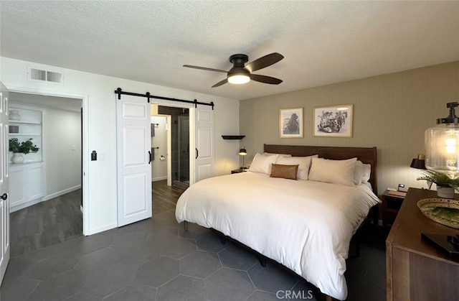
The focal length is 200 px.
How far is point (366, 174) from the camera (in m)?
3.123
